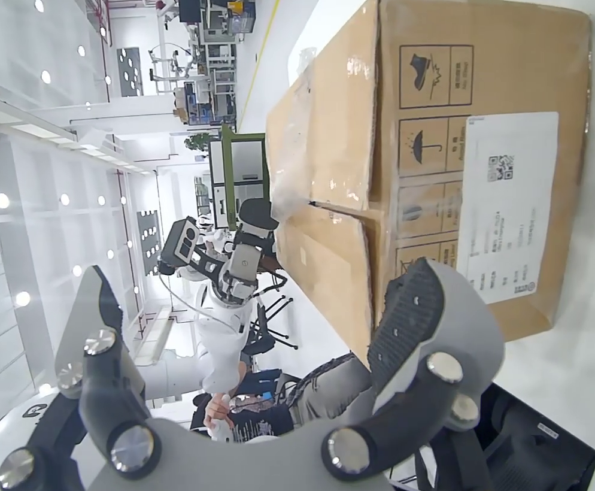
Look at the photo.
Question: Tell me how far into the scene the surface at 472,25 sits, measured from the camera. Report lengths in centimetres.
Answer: 17 centimeters

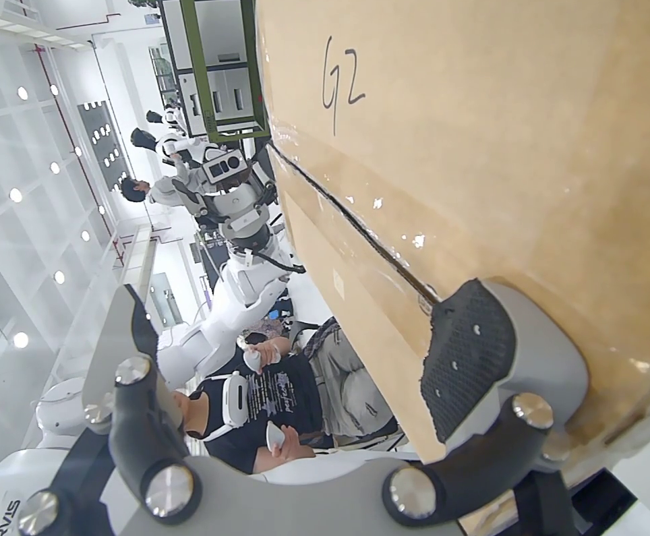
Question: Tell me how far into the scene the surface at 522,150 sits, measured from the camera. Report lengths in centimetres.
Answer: 8 centimeters

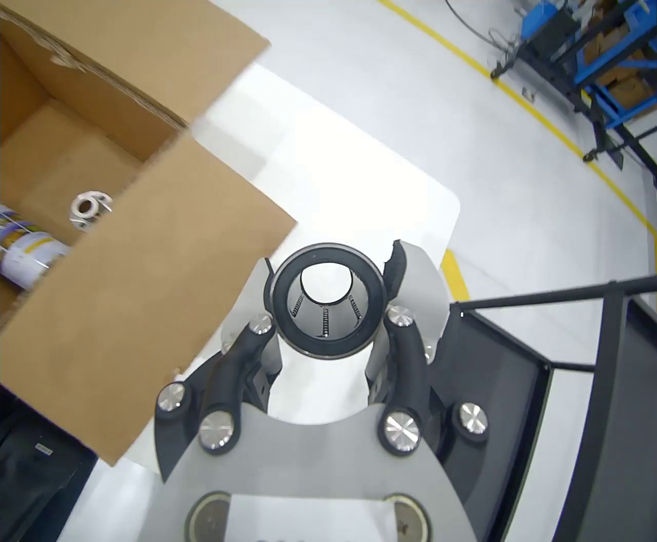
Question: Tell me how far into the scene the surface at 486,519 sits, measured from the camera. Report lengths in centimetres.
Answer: 56 centimeters

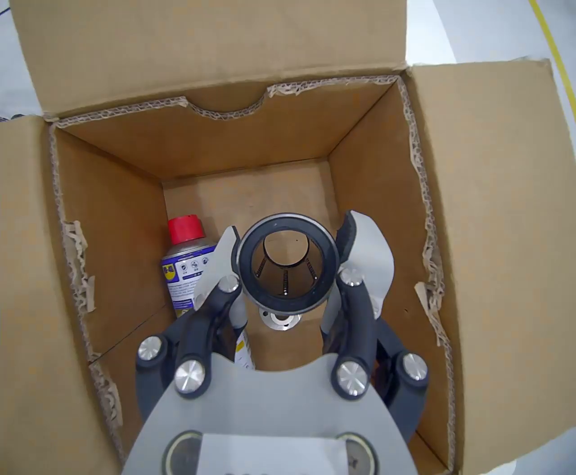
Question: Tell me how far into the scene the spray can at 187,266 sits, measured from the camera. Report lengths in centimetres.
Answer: 21 centimeters

